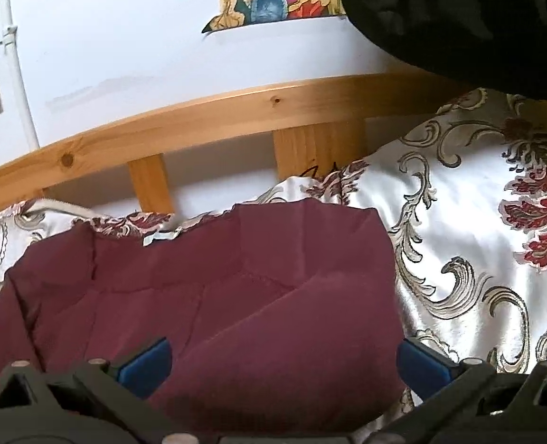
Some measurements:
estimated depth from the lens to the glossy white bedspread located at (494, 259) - 0.220 meters
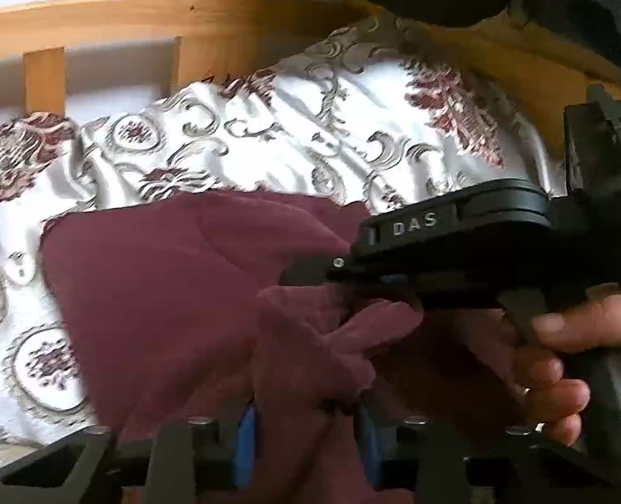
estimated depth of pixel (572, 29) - 0.484 meters
